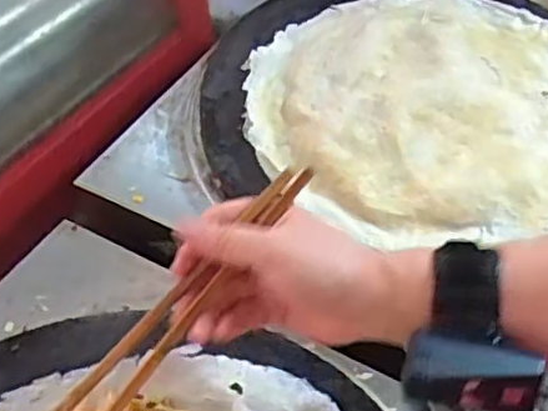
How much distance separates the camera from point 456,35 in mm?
653

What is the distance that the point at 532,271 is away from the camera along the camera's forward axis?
0.383 metres

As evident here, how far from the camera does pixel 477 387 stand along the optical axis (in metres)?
0.351

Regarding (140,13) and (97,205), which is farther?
(140,13)

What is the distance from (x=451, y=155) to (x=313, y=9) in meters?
0.239

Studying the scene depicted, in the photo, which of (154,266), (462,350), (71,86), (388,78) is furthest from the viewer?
(71,86)

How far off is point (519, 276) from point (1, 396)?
12.90 inches

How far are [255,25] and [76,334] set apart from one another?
0.342 metres

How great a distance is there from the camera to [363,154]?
1.897ft

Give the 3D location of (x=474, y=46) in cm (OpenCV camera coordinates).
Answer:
(18.6, -14.8, 65.3)

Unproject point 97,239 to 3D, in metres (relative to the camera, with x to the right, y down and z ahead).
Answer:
(-0.138, 0.027, 0.598)

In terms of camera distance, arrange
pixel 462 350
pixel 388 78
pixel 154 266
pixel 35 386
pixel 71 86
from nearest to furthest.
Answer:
1. pixel 462 350
2. pixel 35 386
3. pixel 154 266
4. pixel 388 78
5. pixel 71 86

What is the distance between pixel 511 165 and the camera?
0.564m

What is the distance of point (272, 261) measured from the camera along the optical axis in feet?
1.326

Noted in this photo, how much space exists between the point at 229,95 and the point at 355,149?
0.124 m

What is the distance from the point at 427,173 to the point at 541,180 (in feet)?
0.301

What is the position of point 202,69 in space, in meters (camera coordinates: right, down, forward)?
(-0.064, -0.125, 0.677)

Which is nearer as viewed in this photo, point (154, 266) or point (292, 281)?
point (292, 281)

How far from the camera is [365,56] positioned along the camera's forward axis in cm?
64.8

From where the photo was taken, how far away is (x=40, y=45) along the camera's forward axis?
63.8 cm

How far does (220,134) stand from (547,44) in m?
0.322

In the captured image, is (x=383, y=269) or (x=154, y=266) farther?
(x=154, y=266)

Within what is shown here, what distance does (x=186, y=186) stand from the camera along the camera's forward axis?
607 mm
